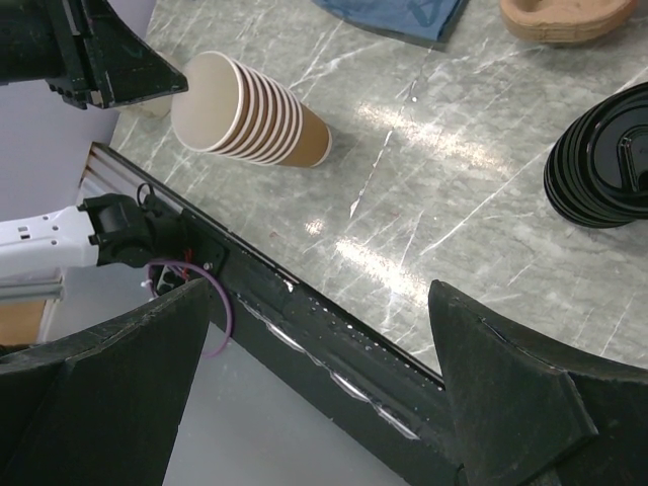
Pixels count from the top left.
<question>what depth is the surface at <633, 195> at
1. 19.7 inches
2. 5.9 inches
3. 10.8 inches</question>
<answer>3</answer>
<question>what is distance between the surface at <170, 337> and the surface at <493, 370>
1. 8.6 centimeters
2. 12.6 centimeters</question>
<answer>1</answer>
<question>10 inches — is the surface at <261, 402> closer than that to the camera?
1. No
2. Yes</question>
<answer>1</answer>
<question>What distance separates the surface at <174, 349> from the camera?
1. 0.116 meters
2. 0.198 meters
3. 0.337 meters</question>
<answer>1</answer>
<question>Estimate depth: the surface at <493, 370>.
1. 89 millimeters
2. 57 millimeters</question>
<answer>1</answer>
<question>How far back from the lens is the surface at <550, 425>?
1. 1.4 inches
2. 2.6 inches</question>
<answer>2</answer>
